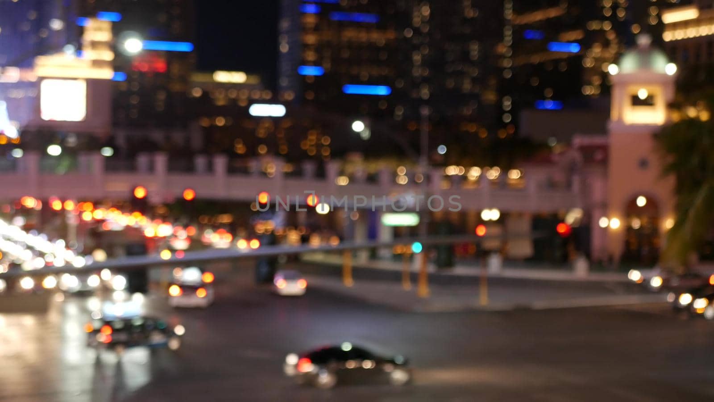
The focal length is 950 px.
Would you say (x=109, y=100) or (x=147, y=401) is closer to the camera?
(x=147, y=401)

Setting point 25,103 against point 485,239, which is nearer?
point 485,239

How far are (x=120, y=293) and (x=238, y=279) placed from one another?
8215mm

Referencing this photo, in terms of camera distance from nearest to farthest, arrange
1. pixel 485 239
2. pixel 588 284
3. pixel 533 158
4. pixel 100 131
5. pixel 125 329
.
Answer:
pixel 485 239 < pixel 125 329 < pixel 100 131 < pixel 588 284 < pixel 533 158

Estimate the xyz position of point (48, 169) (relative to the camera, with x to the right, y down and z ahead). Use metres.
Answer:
(-12.74, -1.30, 39.25)

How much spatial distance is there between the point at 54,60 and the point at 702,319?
23.0 m

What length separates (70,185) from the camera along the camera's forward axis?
39.9 m

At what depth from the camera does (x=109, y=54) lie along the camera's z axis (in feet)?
88.7

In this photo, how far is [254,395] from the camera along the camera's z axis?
20.0 metres

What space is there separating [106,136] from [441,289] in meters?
32.4

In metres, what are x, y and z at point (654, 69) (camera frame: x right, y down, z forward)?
(14.97, -6.63, 47.78)

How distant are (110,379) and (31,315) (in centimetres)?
1293

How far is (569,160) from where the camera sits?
55.3 meters

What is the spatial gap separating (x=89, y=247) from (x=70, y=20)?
50.4ft

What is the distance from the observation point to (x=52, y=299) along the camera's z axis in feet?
125

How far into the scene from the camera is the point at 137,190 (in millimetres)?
20719

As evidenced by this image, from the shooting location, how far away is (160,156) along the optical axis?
42781mm

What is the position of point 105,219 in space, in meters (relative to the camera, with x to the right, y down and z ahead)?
(-17.74, 1.30, 66.94)

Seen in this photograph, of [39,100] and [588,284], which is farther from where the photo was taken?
[588,284]

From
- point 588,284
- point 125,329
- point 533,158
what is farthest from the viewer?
point 533,158

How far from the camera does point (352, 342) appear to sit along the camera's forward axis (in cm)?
2584

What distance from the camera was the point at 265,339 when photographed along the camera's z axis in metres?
28.0

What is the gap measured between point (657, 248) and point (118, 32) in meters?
29.8
